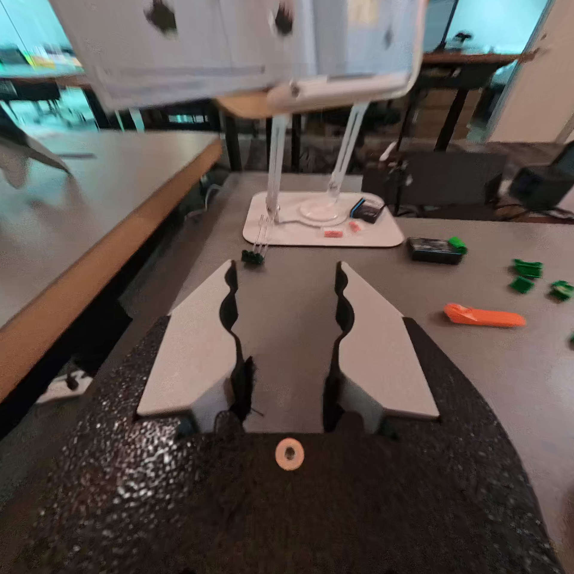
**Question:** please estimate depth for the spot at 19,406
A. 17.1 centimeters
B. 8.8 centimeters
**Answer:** A. 17.1 centimeters

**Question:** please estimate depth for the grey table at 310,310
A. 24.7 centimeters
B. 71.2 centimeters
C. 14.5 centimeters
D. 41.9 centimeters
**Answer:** A. 24.7 centimeters

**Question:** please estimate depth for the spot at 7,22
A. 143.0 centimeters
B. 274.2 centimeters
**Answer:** B. 274.2 centimeters

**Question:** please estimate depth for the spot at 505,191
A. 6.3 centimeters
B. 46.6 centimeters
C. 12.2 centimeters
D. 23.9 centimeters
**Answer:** B. 46.6 centimeters

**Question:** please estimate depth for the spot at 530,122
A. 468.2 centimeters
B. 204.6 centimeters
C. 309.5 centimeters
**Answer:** C. 309.5 centimeters

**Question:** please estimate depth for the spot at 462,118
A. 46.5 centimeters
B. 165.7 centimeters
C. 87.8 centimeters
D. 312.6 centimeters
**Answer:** D. 312.6 centimeters

